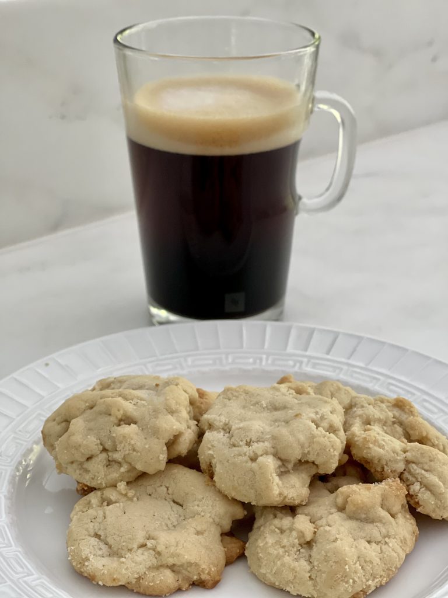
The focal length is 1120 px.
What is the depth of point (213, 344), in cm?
45.7
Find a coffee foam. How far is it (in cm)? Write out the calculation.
Pixel: (217, 115)
Edges: (126, 117), (308, 113)
Span in pixels = sqrt((308 - 126)^2 + (117 - 113)^2) = 182 px
True span: about 7.2 cm
Distance = focal length * true span / span in pixels = 1120 * 7.2 / 182 = 44.3 cm
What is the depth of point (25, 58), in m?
0.518
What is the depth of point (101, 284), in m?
0.537
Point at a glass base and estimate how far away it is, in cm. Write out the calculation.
Pixel: (175, 317)
Edges: (150, 315), (282, 313)
Span in pixels = sqrt((282 - 150)^2 + (315 - 313)^2) = 132 px
True span: about 5.8 cm
Distance = focal length * true span / span in pixels = 1120 * 5.8 / 132 = 49.2 cm
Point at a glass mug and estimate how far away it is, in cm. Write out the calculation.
Pixel: (221, 157)
Edges: (219, 318), (224, 17)
Span in pixels = sqrt((224 - 219)^2 + (318 - 17)^2) = 301 px
True span: about 12.3 cm
Distance = focal length * true span / span in pixels = 1120 * 12.3 / 301 = 45.8 cm
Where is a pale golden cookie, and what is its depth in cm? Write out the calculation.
Pixel: (119, 432)
Edges: (46, 448), (192, 417)
Span in pixels = sqrt((192 - 46)^2 + (448 - 417)^2) = 149 px
True span: about 5.1 cm
Distance = focal length * true span / span in pixels = 1120 * 5.1 / 149 = 38.3 cm
